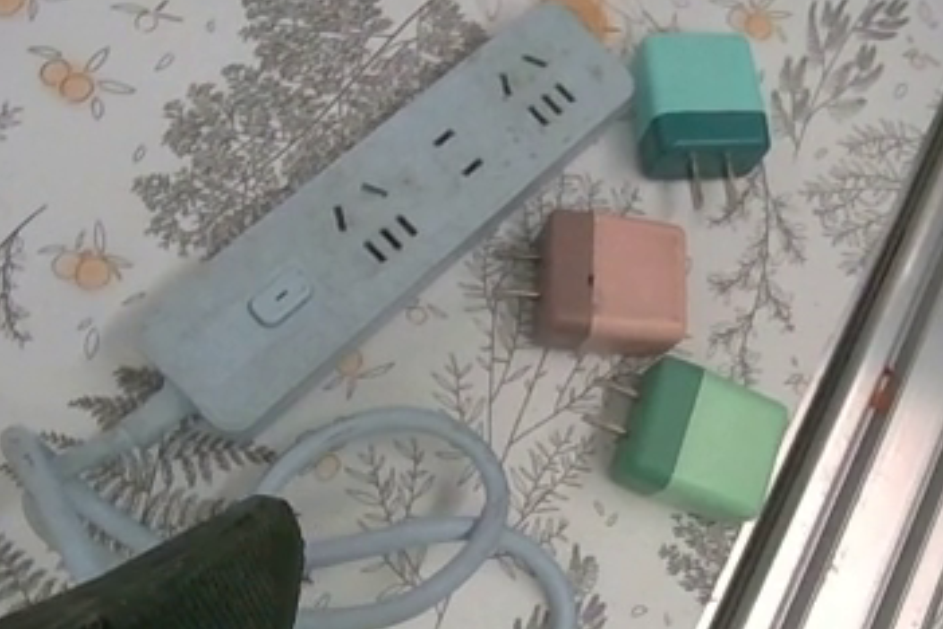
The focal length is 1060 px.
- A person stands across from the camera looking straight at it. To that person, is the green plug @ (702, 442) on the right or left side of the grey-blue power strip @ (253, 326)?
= left
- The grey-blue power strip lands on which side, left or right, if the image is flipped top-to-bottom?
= left
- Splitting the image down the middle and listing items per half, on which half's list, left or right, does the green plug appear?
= right
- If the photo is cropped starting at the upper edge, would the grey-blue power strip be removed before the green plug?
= yes
